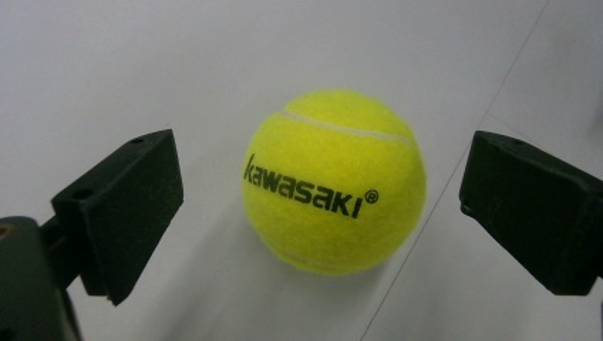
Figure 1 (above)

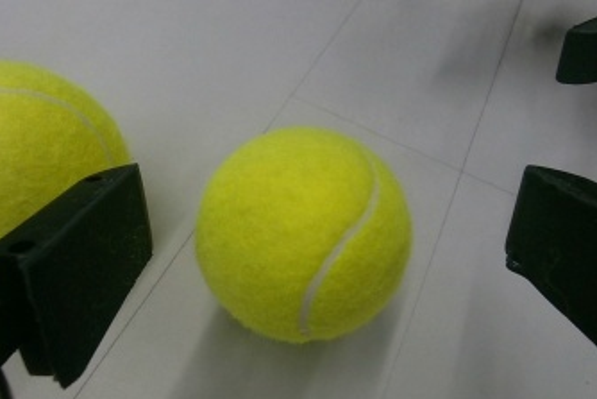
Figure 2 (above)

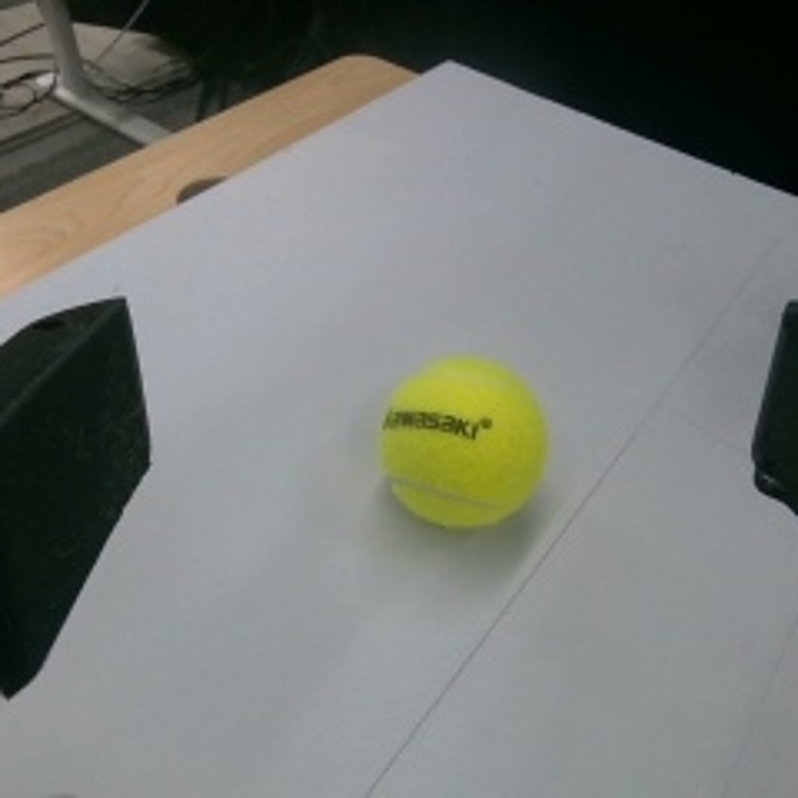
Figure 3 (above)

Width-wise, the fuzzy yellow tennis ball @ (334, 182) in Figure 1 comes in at 6 cm.
